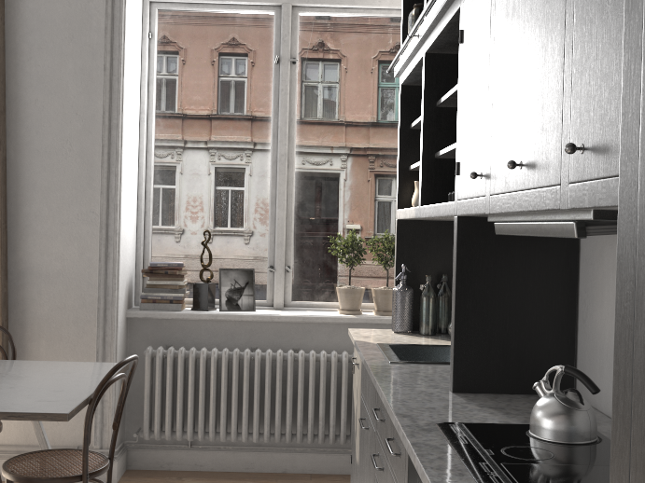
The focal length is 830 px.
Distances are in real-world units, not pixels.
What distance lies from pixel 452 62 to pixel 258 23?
2004 millimetres

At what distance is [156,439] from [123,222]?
1.27 meters

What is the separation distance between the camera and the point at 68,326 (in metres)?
4.65

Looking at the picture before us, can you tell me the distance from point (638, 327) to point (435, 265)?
354 centimetres

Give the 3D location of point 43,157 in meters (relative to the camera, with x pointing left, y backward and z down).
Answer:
(1.57, -4.63, -0.48)

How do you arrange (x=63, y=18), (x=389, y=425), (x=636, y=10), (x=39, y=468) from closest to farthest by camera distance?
(x=636, y=10), (x=389, y=425), (x=39, y=468), (x=63, y=18)

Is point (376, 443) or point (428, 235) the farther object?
point (428, 235)

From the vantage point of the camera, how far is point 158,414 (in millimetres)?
4767

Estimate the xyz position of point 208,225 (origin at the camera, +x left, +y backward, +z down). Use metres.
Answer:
(0.71, -5.17, -0.10)

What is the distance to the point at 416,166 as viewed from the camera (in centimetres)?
404

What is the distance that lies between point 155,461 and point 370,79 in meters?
2.68

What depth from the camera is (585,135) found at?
153 centimetres

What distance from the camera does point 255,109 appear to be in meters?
5.17

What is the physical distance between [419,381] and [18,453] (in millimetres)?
2761

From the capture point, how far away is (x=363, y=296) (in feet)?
17.1

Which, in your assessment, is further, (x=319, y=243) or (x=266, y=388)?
(x=319, y=243)

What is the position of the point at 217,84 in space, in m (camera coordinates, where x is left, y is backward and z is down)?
(0.65, -5.16, -0.98)

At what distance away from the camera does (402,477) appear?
239cm

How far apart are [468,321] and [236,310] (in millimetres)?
2490

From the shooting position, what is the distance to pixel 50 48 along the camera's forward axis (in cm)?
461

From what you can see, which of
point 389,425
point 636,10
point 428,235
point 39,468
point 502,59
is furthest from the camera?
point 428,235

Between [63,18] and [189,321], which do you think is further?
[189,321]

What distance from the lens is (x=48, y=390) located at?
3.38 m
